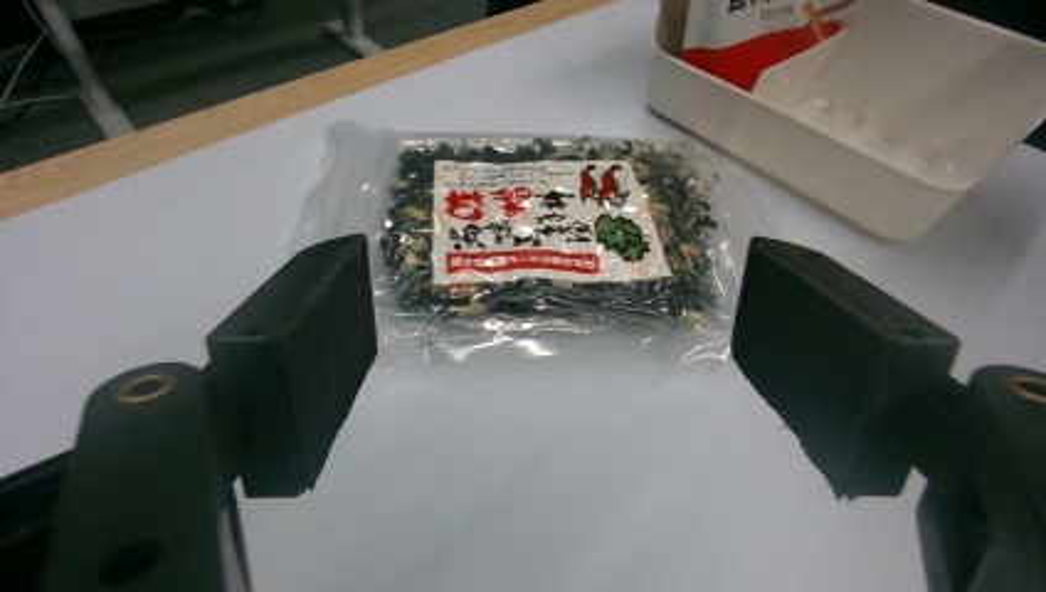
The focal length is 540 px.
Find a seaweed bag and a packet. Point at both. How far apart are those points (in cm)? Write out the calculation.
Seaweed bag: pixel (556, 242), depth ≈ 28.1 cm
Packet: pixel (746, 33), depth ≈ 36.5 cm
Gap in the image plane ≈ 20.5 cm
Depth gap = 36.5 - 28.1 = 8.4 cm
Total distance = sqrt(gap in the image plane^2 + depth gap^2) = sqrt(20.5^2 + 8.4^2) = 22.2 cm
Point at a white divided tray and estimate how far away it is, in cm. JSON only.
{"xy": [881, 122], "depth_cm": 41.1}
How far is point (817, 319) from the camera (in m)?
0.086
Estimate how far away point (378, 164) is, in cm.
32.6
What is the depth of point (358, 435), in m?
0.228
